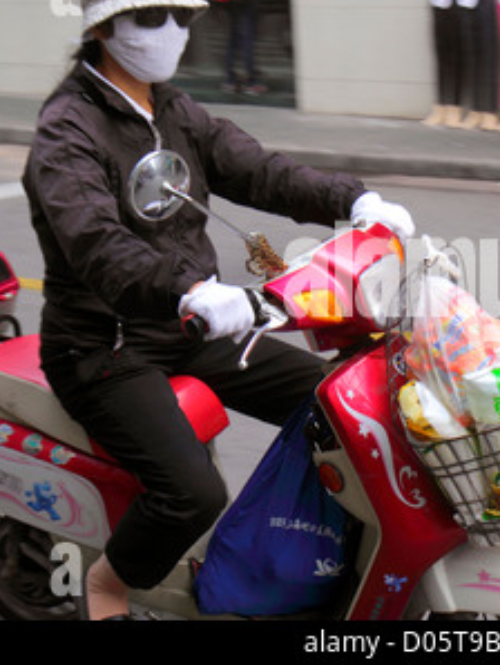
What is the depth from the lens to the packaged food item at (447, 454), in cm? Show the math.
Edge pixels: (402, 385), (483, 512)
Actual size across the view ≈ 29.6 cm
Size in pixels = √((483 − 402)² + (512 − 385)²) = 151 px
Focal length ≈ 1130 px
Distance from the camera = focal length × actual size / size in pixels = 1130 × 29.6 / 151 = 221.5 cm
